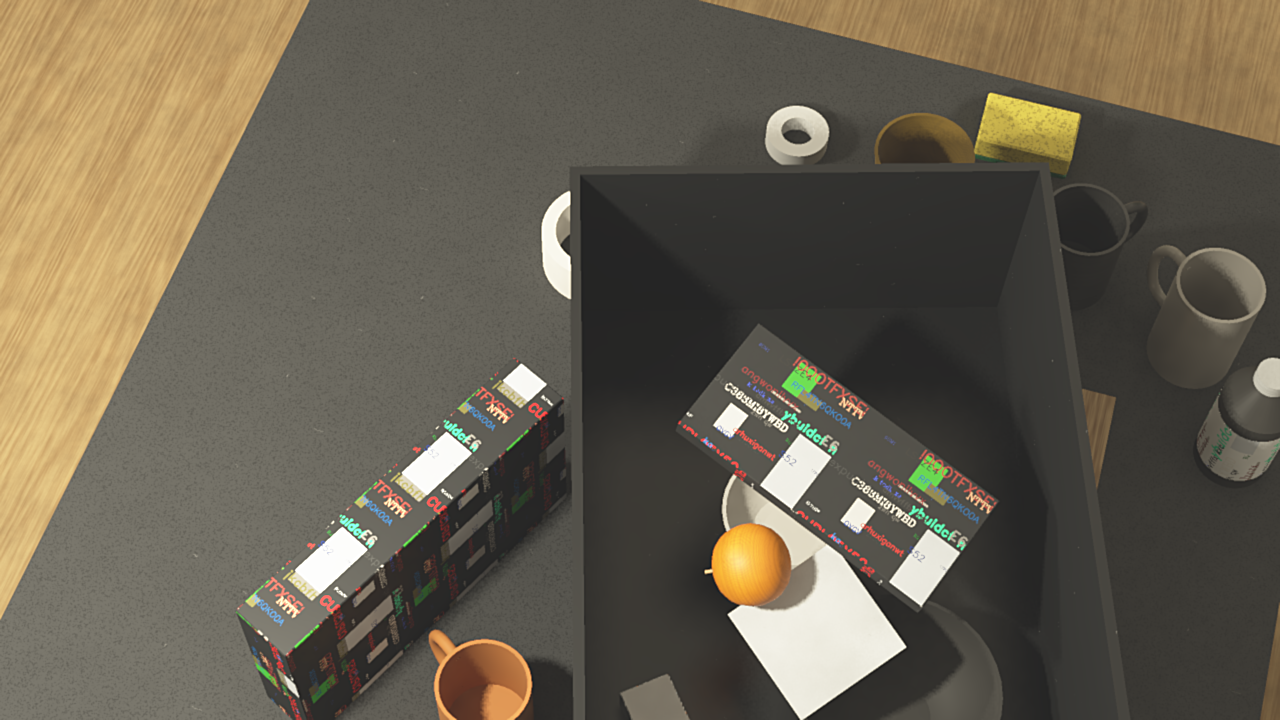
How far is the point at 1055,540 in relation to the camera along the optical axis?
1.707 m

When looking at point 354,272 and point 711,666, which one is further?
point 354,272

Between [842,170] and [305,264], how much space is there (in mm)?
526

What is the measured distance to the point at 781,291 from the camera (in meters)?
1.906

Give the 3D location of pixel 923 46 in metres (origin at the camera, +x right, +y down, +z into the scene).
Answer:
(0.421, -0.466, 3.120)

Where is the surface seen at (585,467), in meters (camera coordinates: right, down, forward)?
(-0.048, 0.095, 1.848)

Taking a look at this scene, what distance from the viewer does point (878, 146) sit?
1.916 meters

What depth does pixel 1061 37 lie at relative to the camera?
313.3 cm

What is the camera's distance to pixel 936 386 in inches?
74.59

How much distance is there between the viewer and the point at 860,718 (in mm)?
1731

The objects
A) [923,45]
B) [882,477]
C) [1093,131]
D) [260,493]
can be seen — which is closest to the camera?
[882,477]

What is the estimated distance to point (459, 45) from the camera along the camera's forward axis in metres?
2.084

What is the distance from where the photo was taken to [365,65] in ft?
6.790

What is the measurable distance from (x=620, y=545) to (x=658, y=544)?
33 millimetres

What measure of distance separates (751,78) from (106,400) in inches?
45.10

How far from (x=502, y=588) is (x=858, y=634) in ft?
1.039

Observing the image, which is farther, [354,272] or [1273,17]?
[1273,17]
